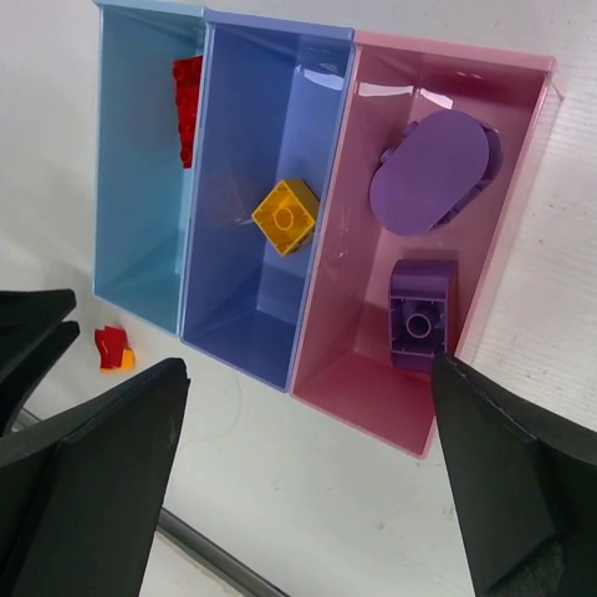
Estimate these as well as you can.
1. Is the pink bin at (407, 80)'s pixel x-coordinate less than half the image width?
no
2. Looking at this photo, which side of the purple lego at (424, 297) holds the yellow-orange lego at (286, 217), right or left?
left
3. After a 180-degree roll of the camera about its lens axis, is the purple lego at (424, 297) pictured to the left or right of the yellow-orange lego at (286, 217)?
left
